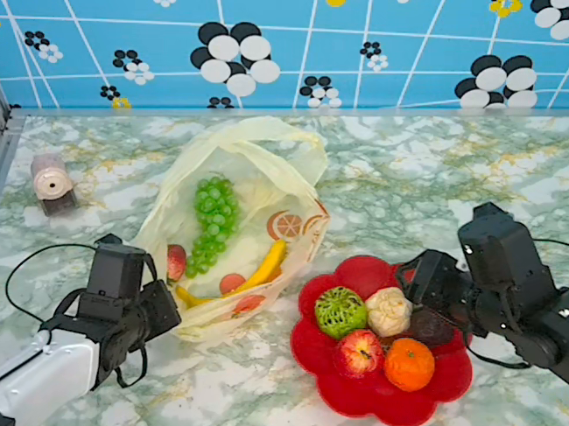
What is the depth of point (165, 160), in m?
1.159
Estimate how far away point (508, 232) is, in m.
0.620
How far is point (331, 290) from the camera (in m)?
0.923
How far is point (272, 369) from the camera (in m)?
0.913
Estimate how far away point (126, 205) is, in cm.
109.4
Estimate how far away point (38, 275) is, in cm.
101.1
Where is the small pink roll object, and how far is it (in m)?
(51, 177), 1.022 m
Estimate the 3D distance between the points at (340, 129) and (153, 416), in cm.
60.2
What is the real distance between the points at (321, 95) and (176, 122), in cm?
28.3
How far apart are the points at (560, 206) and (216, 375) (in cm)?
64.0
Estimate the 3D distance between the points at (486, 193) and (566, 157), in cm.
18.2
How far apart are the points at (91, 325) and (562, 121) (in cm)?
95.7
